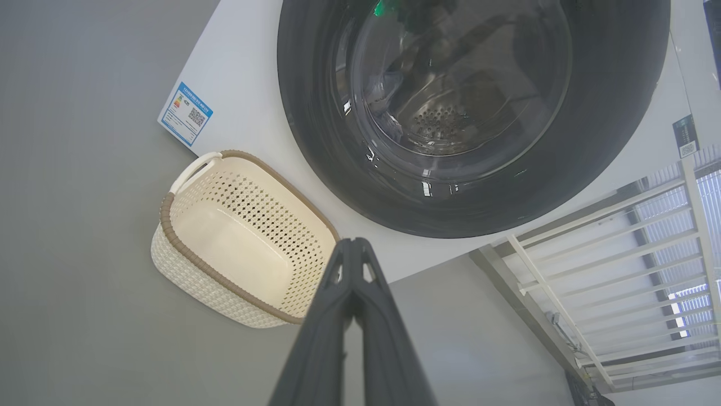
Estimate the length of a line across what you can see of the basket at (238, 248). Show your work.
True size ≈ 23.1 cm
Opposite edges: (209, 307), (276, 173)
Apparent size = √((276 − 209)² + (307 − 173)²) = 150 px
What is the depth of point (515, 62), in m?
0.342
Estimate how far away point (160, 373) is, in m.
0.338
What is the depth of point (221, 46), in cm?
38.1
